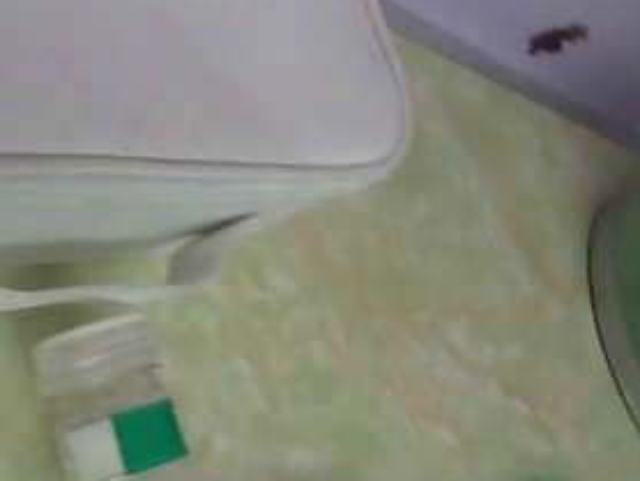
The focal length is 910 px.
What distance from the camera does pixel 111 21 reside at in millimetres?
260

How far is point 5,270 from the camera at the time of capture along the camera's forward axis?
1.000 feet

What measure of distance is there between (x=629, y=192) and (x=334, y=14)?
425mm

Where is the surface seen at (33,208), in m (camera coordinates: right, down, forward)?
(-0.077, -0.009, 0.234)

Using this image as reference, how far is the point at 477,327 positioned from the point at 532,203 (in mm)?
122

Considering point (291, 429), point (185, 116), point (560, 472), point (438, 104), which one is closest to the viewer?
point (185, 116)

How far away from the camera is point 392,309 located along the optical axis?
45.9 cm

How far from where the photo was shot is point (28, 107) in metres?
0.227

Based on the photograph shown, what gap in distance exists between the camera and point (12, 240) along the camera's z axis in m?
0.260

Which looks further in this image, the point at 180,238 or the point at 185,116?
the point at 180,238

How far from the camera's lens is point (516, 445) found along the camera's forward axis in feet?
1.628

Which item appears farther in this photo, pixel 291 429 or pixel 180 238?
pixel 291 429

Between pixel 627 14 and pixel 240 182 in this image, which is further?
pixel 627 14

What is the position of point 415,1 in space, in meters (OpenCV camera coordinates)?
(0.059, -0.151, 0.580)

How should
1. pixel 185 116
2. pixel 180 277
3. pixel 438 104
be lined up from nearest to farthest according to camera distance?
pixel 185 116 < pixel 180 277 < pixel 438 104

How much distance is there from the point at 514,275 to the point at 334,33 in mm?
258

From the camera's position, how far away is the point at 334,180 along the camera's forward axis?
310mm

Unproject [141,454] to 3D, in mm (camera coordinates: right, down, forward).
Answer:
(-55, 65, 273)

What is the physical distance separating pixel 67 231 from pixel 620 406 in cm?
42.3

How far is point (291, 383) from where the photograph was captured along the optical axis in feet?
1.294

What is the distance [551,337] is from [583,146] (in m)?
0.176

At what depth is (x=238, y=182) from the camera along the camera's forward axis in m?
0.278
